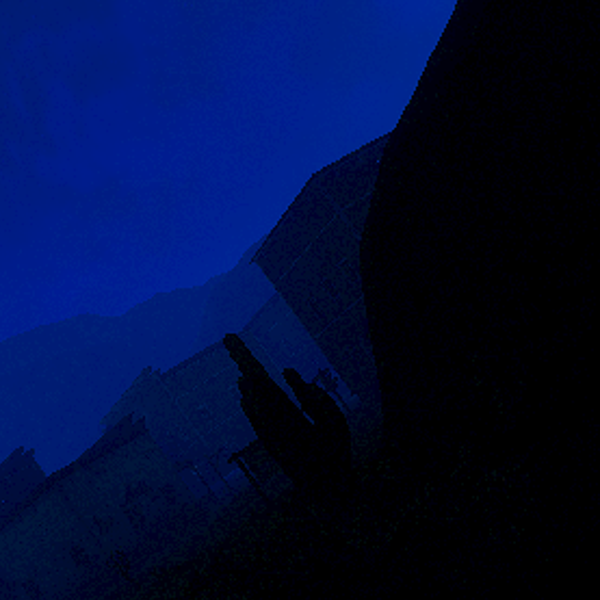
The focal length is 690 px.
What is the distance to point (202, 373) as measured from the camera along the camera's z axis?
63.0m

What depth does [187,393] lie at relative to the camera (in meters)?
60.9

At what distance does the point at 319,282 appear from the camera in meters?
40.8

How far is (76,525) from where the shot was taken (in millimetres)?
38474

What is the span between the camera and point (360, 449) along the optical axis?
839 inches

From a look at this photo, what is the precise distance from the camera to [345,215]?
37.5m

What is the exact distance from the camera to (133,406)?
64.3 meters

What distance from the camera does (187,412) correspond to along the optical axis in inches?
2358
